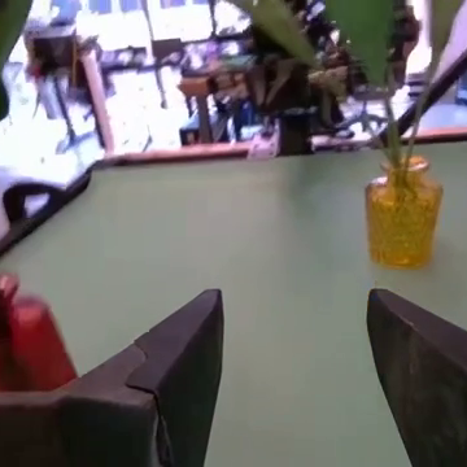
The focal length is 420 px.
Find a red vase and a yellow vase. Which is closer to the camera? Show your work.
Red vase: at (12, 358), depth ≈ 19.8 cm
Yellow vase: at (404, 199), depth ≈ 38.7 cm
Comparison: 19.8 < 38.7
Answer: red vase
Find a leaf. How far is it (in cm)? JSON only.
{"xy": [361, 23], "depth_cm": 31.7}
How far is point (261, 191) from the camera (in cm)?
61.7
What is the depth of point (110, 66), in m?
3.67
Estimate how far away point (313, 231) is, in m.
0.50
